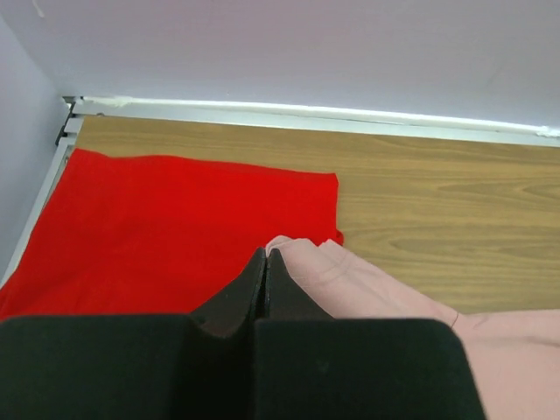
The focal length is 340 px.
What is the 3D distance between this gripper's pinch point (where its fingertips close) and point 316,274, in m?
0.124

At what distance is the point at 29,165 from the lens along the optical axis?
383 mm

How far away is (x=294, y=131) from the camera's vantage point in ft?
1.332

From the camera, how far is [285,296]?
0.302ft

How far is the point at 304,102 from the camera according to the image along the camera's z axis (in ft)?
1.386

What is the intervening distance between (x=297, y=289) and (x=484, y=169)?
1.256ft

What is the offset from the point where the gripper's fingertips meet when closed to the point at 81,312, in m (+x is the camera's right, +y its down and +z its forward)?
(-0.157, 0.062, 0.128)

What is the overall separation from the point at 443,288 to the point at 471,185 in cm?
13.1

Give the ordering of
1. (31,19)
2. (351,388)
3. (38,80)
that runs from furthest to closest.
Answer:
1. (38,80)
2. (31,19)
3. (351,388)

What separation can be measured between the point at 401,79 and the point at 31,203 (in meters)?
0.435

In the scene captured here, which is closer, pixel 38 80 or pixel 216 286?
pixel 216 286

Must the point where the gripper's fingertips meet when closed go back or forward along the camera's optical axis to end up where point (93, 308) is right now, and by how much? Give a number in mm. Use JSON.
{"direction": "forward", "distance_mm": 130}

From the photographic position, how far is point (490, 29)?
0.318m

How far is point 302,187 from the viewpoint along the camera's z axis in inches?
13.71

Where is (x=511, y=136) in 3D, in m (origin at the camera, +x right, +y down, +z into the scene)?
(0.284, -0.096, 0.421)

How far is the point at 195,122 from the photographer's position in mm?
408

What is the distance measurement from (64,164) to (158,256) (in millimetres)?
191

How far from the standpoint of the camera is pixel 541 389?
281mm

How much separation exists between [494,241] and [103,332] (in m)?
0.402

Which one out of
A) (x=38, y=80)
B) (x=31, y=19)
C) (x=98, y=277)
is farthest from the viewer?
(x=38, y=80)

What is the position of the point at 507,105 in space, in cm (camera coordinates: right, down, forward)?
(27.1, -13.1, 40.7)

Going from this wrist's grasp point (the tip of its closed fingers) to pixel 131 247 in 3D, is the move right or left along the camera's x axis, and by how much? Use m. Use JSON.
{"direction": "left", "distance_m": 0.131}

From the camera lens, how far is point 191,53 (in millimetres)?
366

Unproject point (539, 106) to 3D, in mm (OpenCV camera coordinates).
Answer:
(306, -128, 403)

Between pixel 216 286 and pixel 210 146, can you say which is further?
pixel 210 146

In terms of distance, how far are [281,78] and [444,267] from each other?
0.269m

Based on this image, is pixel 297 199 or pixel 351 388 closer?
pixel 351 388
